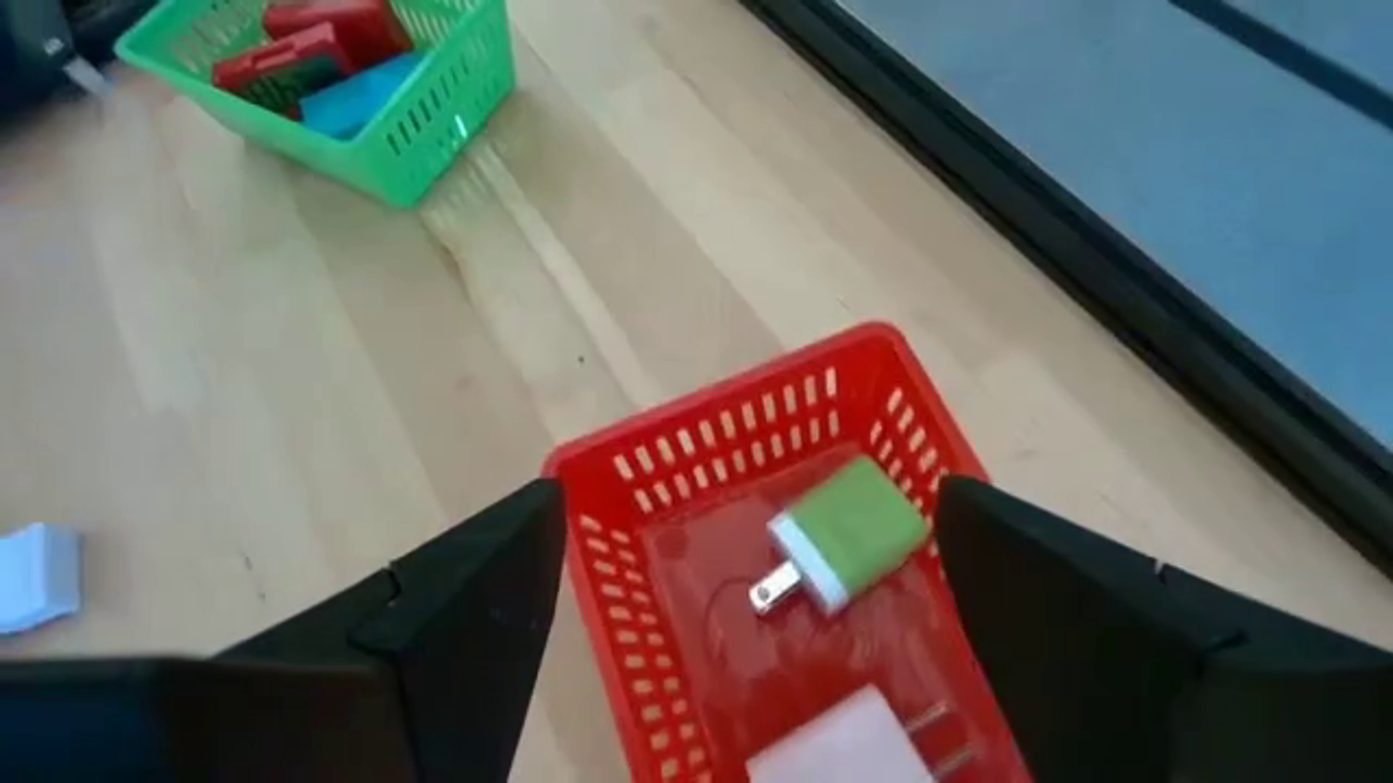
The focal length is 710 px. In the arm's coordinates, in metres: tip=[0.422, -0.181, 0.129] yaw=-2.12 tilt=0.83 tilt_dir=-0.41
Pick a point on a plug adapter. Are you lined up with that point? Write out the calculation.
Plug adapter: at (843, 536)
Going straight down, the gripper lands at: (789, 629)
Offset right in the picture ~ 0.018 m
Offset up in the picture ~ 0.023 m
Picture right, in the arm's axes = (cos(yaw), sin(yaw)) = (cos(-2.12), sin(-2.12)) = (-0.522, -0.853)
Picture up, in the arm's axes = (-sin(yaw), cos(yaw)) = (0.853, -0.522)
Move = offset right * picture right + offset up * picture up = 0.018 * (-0.522, -0.853) + 0.023 * (0.853, -0.522) = (0.010, -0.027) m
New position = tip + move = (0.422, -0.181) + (0.010, -0.027) = (0.432, -0.208) m
Distance to move = sqrt(0.010**2 + (-0.027)**2) = 0.029 m
Lined up (within 0.02 m)? 0.029 >= 0.02, so no
